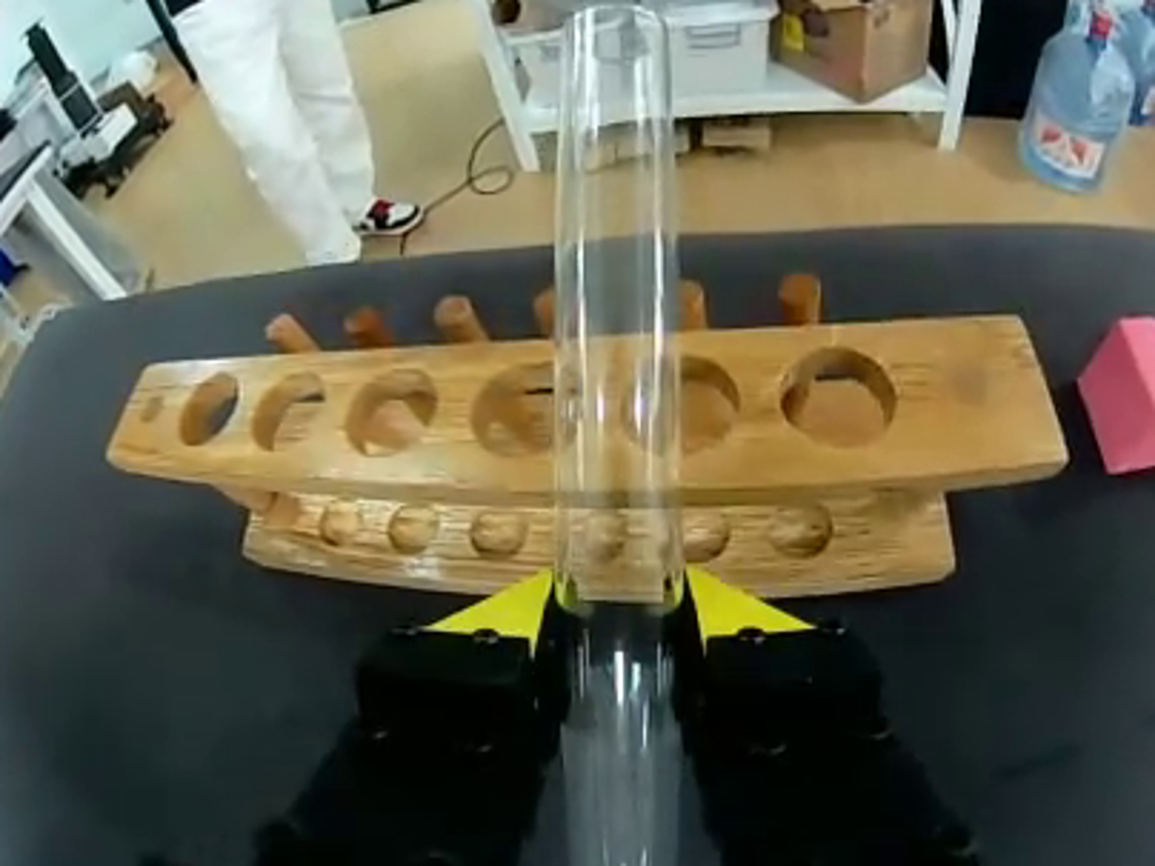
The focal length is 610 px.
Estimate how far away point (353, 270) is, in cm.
27.9
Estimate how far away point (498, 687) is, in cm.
6.5
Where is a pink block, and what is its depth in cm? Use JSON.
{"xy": [1136, 392], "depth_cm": 14.8}
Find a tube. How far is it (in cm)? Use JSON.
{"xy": [613, 192], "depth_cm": 9.6}
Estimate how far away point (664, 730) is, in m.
0.085
